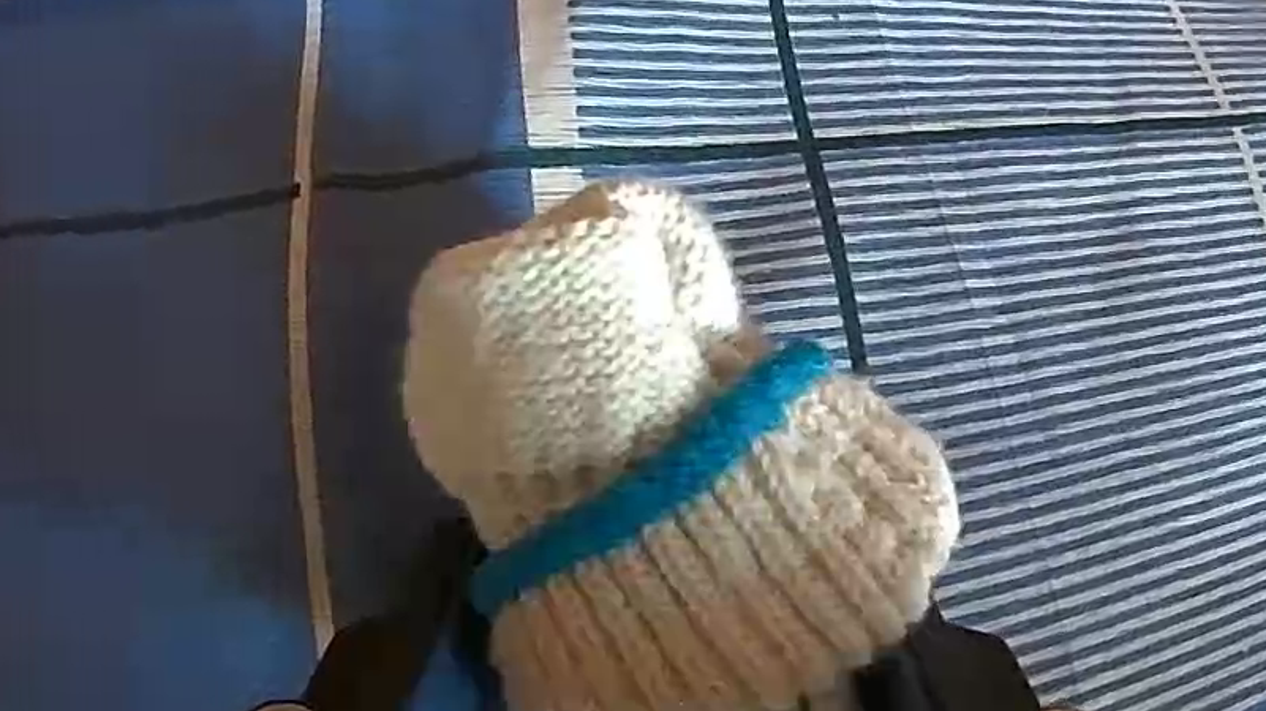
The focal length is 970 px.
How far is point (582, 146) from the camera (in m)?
0.146
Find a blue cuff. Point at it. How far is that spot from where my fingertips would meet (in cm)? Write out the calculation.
Where the fingertips would meet: pixel (673, 552), depth ≈ 12.9 cm
Blue cuff: pixel (761, 398), depth ≈ 9.0 cm
Ahead = object depth − fingertip depth = 9.0 − 12.9 = -3.9 cm
Right of the fingertips ≈ 0.8 cm
Down from the fingertips ≈ -2.6 cm
Distance = √(ahead² + right² + down²) = √((-3.9)² + 0.8² + (-2.6)²) = 4.8 cm
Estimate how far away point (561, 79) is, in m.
0.150
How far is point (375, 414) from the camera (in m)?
0.125
